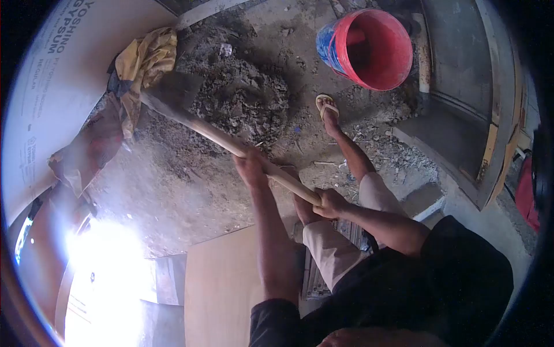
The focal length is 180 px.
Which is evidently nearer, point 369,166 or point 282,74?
point 369,166

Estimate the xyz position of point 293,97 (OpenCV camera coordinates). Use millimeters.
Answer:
(104, -386, 888)

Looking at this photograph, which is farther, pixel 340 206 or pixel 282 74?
pixel 282 74

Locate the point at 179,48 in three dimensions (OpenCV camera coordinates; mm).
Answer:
(-491, -628, 664)

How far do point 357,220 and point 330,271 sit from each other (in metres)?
0.27

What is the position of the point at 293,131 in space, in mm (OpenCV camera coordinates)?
(113, -220, 1005)

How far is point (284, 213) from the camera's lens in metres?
1.33

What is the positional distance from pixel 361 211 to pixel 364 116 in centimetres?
75.3

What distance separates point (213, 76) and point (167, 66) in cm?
27.2

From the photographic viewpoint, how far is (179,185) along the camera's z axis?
3.693ft

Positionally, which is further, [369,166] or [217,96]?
[217,96]

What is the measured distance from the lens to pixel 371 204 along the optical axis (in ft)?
1.97

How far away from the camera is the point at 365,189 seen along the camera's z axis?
2.088 ft

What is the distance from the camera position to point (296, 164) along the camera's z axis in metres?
1.11

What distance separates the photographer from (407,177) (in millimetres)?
1272

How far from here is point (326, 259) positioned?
1.953 feet

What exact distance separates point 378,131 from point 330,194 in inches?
32.07

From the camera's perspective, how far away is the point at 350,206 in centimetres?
46.3

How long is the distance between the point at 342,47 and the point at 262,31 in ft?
1.54

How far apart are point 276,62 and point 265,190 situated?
67.1 centimetres

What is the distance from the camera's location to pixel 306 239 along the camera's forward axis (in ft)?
2.46
